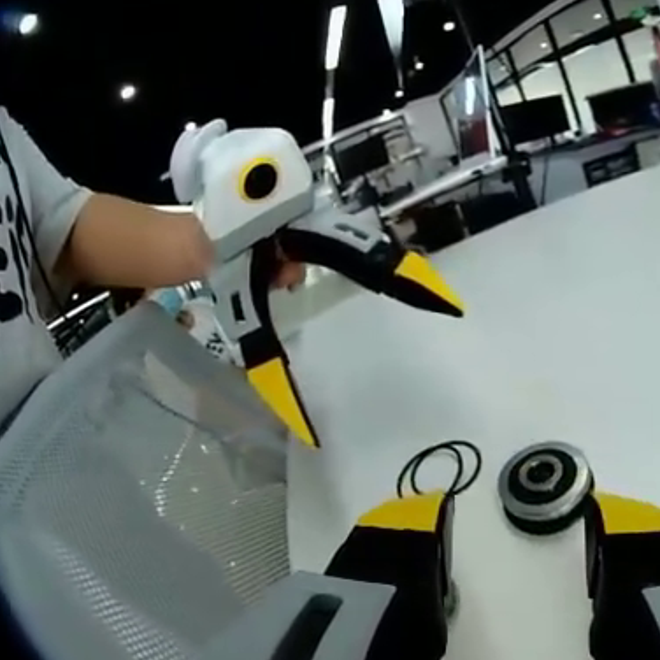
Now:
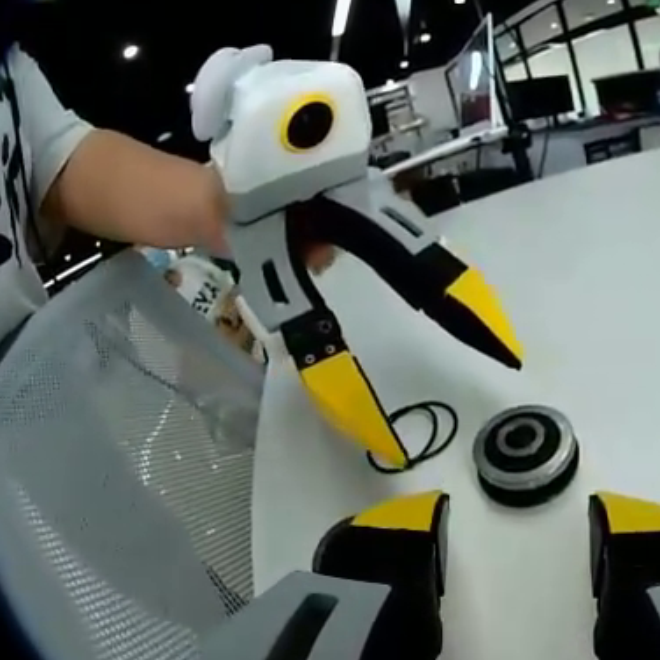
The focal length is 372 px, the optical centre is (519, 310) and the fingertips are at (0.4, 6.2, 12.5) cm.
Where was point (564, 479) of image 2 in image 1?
[580, 509]
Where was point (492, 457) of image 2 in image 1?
[515, 491]
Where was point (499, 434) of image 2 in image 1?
[521, 470]
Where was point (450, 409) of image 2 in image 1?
[473, 448]
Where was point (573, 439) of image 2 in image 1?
[588, 472]
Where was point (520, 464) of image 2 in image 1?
[541, 497]
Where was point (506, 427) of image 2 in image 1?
[527, 463]
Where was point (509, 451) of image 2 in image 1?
[531, 486]
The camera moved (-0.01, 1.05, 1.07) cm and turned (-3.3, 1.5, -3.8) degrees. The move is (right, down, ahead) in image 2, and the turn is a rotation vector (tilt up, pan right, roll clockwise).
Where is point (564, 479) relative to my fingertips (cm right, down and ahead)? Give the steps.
Same point in image 1: (580, 509)
Lens distortion: too large to triangulate
Depth by eye ≈ 12.9 cm
Right of the camera ≈ 1.7 cm
Down from the camera ≈ 6.4 cm
Offset = (right, down, depth) - fingertips = (1.7, 6.4, 12.9) - (0.4, 6.2, 12.5) = (1.3, 0.2, 0.4) cm
Would the fingertips close on that exact spot? yes
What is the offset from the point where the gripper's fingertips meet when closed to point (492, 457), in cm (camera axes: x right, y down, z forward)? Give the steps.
Same point in image 1: (515, 491)
Lens distortion: too large to triangulate
Depth by eye ≈ 13.8 cm
Right of the camera ≈ -1.1 cm
Down from the camera ≈ 5.8 cm
Offset = (right, down, depth) - fingertips = (-1.1, 5.8, 13.8) - (0.4, 6.2, 12.5) = (-1.5, -0.4, 1.3) cm
Would the fingertips close on that exact spot? maybe
